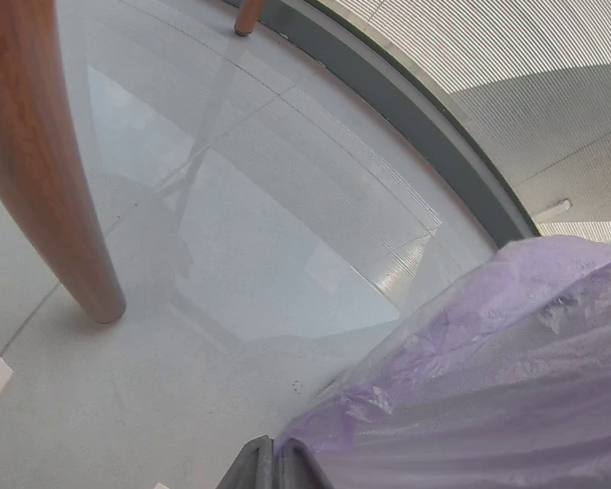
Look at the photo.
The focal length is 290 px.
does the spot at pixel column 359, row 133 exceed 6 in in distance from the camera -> yes
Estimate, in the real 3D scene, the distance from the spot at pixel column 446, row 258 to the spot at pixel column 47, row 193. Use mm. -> about 423 mm
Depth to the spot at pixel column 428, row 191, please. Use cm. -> about 42.9 cm
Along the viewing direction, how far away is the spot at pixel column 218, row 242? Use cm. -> about 23.4 cm
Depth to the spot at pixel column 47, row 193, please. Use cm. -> about 5.8 cm
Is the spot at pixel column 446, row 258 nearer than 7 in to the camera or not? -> no
